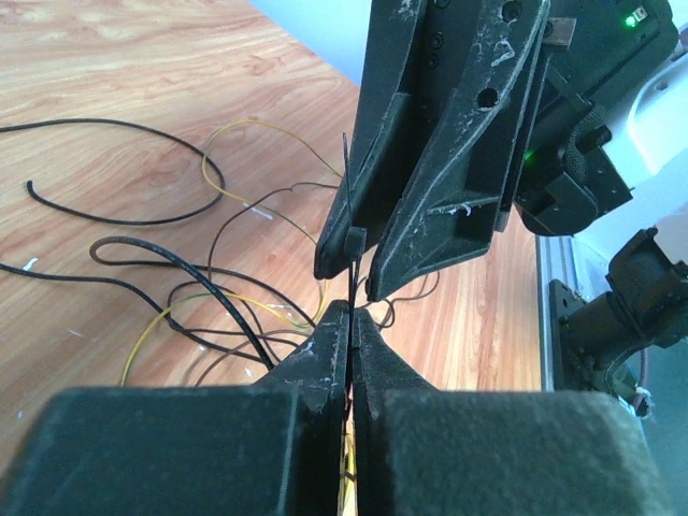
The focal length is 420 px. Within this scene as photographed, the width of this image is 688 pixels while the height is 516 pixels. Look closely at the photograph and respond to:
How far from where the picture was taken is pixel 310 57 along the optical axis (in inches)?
23.82

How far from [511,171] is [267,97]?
0.355 m

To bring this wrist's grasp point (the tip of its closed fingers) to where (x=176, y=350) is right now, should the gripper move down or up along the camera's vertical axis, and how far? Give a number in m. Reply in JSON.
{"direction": "down", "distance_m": 0.031}

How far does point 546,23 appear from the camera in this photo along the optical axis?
0.155m

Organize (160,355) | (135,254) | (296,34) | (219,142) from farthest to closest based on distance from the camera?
(296,34), (219,142), (135,254), (160,355)

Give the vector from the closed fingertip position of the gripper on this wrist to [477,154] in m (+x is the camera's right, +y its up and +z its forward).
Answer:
(0.052, 0.062, 0.019)

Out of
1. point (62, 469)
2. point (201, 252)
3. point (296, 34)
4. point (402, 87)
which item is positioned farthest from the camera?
point (296, 34)

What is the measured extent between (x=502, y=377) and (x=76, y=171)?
361 mm

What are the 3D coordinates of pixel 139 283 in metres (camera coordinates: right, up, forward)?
(-0.123, -0.012, 0.243)

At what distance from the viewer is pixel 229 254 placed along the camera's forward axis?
293mm

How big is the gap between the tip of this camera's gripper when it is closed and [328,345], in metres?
0.046

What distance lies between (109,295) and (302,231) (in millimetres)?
157

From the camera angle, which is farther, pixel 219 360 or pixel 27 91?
pixel 27 91

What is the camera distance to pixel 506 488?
29 mm

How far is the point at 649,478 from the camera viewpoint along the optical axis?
0.099 ft

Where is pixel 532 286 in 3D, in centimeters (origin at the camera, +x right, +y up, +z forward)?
(22.1, -3.0, 50.8)

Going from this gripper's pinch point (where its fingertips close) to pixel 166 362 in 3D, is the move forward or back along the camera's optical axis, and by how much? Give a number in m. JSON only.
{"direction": "forward", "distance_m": 0.073}

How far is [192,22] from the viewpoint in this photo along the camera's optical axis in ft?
1.599

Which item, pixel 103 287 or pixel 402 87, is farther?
pixel 103 287

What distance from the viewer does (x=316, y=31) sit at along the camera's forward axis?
26.47 inches

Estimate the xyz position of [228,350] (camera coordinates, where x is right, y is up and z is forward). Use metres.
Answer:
(-0.072, -0.052, 0.246)

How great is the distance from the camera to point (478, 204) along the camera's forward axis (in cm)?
16.7

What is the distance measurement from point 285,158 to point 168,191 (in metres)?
0.135

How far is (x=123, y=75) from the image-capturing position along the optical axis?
14.06 inches

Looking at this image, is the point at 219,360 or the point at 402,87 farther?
the point at 219,360

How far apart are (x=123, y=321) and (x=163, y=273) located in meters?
0.041

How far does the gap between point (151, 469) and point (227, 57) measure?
524 mm
